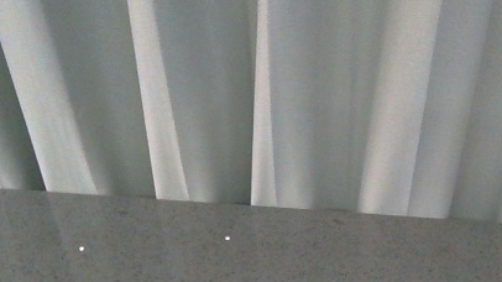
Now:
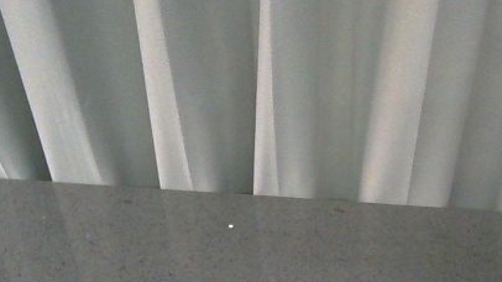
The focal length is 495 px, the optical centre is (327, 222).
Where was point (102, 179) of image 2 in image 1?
[96, 189]
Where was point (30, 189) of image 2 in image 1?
[23, 199]
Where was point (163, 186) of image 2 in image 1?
[159, 196]
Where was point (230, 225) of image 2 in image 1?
[227, 237]
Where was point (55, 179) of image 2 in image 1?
[48, 189]
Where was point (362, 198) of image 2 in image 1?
[362, 209]
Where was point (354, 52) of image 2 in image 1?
[353, 61]
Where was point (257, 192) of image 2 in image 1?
[255, 202]
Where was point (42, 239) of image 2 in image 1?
[34, 251]
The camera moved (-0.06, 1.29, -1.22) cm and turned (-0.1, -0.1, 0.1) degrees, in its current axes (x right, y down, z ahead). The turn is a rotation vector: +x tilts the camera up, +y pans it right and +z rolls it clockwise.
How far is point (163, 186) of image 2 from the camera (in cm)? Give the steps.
Match in image 1: (159, 196)
Lens distortion: small
With the camera's turn undone = (159, 196) rotated by (0.1, 0.1, -0.1) degrees = (160, 195)
Shift in y = 195 - 186 = 9 px, too small to triangulate
Depth by eye ≈ 69.0 cm
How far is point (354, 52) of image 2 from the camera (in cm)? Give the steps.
Match in image 1: (353, 61)
Lens distortion: small
With the camera's turn undone = (353, 61) rotated by (0.1, 0.1, -0.1) degrees = (354, 60)
Shift in y = 60 - 52 = 8 px, too small to triangulate
Depth by eye ≈ 58.7 cm
